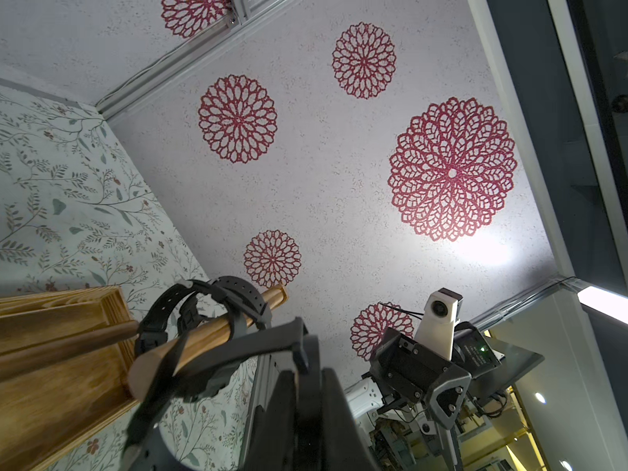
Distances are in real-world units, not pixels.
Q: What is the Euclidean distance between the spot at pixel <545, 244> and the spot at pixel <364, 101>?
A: 0.695 metres.
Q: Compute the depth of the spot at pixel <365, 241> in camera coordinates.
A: 0.788 metres.
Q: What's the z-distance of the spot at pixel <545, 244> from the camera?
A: 0.815 metres.
